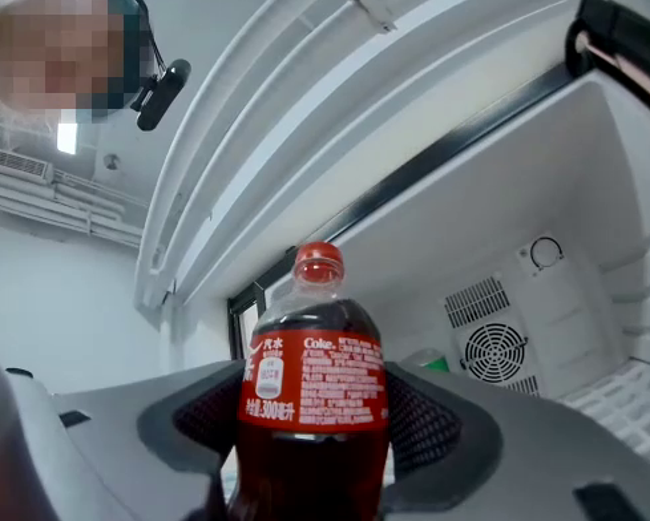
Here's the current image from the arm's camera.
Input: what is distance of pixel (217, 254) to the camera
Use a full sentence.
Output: From where the picture was taken, pixel (217, 254) is about 144 centimeters away.
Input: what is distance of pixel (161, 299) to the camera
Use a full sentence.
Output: From where the picture was taken, pixel (161, 299) is about 174 centimeters away.
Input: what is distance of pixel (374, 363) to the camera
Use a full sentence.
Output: From where the picture was taken, pixel (374, 363) is about 9 centimeters away.
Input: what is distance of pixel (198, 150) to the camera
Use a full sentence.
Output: From where the picture was taken, pixel (198, 150) is about 78 centimeters away.
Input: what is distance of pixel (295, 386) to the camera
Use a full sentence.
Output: From where the picture was taken, pixel (295, 386) is about 7 centimeters away.
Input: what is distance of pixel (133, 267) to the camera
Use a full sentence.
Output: From where the picture was taken, pixel (133, 267) is about 188 centimeters away.
